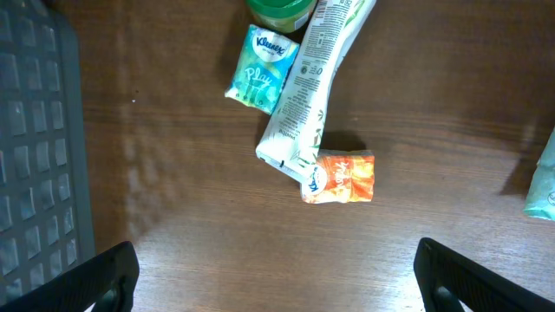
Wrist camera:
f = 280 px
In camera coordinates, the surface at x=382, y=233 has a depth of thirty-three centimetres.
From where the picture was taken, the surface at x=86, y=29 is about thirty-one centimetres away.
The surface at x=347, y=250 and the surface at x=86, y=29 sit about thirty-nine centimetres from each other.
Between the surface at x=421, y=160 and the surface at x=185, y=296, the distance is thirty-three centimetres.
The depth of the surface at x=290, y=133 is twenty-seven centimetres.
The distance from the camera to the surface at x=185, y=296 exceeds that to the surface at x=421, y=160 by five centimetres.
